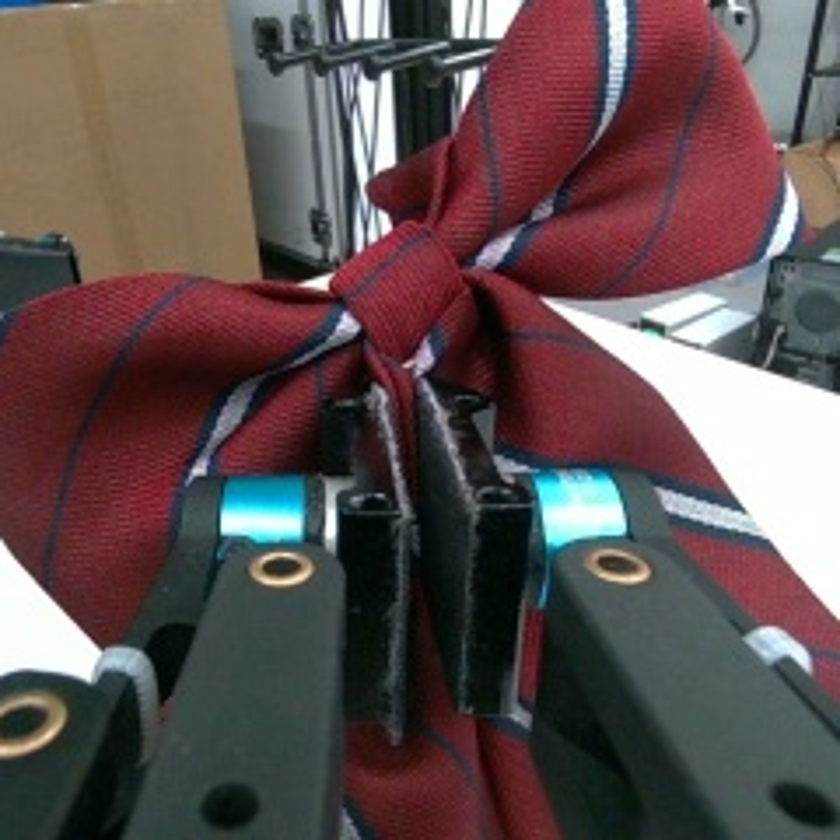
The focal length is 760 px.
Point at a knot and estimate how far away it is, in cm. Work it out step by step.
Position in the image: (397, 285)
Edge pixels: (360, 324), (450, 257)
Size in the image = sqrt((450 - 360)**2 + (324 - 257)**2) = 112 px
Physical size ~ 1.6 cm
Depth = focal length * physical size / size in the image = 760 * 1.6 / 112 = 10.9 cm
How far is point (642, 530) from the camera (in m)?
0.078
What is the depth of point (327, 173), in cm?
212.6
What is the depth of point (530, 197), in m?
0.102
